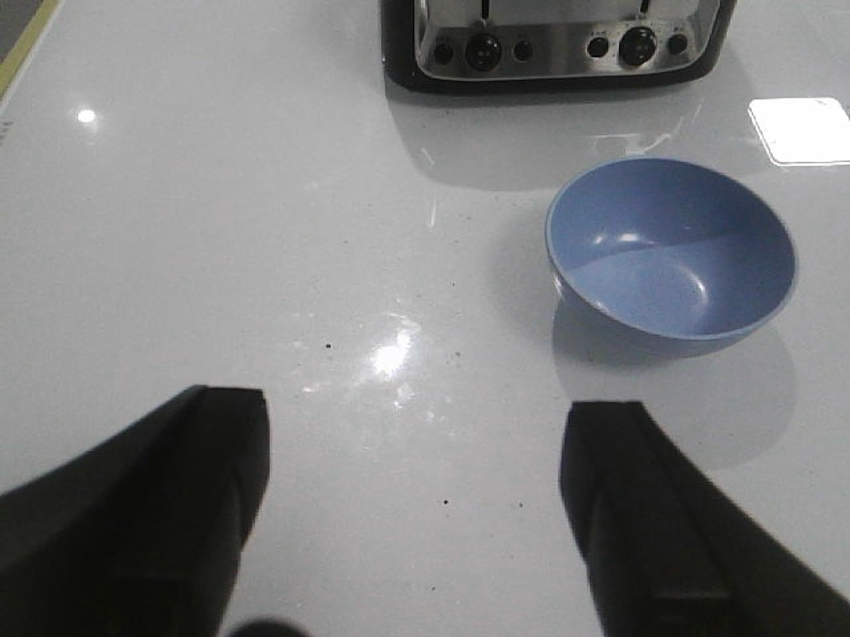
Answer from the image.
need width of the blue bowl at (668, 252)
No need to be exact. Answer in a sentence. The physical width of the blue bowl at (668, 252) comes out to 0.13m.
